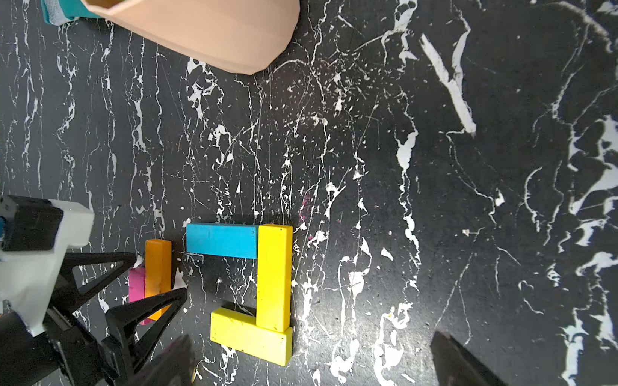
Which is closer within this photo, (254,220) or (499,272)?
(499,272)

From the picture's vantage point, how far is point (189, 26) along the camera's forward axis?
6.63 inches

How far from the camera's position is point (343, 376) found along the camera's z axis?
0.22 meters

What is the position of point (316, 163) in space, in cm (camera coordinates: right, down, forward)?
(0.7, -2.5, 23.2)

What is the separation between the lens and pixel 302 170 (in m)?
0.24

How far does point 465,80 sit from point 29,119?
2.119ft

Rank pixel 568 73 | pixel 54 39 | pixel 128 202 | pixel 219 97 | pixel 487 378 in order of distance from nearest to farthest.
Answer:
pixel 487 378 → pixel 568 73 → pixel 219 97 → pixel 128 202 → pixel 54 39

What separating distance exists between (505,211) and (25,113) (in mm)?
696

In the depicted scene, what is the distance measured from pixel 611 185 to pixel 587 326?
0.280 ft

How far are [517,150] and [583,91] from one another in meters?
0.05

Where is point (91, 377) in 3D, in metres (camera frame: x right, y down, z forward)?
(-0.174, 0.138, 0.201)

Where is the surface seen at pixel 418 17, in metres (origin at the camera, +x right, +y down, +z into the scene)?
(0.085, -0.127, 0.199)

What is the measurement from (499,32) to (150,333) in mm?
366

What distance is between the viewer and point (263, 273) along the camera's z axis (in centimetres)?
23.4

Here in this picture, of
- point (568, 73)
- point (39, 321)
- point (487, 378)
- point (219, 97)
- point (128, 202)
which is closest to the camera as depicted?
point (487, 378)

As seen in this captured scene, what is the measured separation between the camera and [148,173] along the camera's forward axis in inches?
12.74

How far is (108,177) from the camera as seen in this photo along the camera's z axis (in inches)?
14.07

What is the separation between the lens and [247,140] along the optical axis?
26.4 centimetres

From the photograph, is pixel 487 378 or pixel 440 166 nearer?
pixel 487 378

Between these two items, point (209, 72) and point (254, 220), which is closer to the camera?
point (254, 220)

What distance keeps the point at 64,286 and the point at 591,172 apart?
40.8 centimetres

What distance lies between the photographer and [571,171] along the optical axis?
0.16 metres

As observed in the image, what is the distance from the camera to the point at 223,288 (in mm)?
273
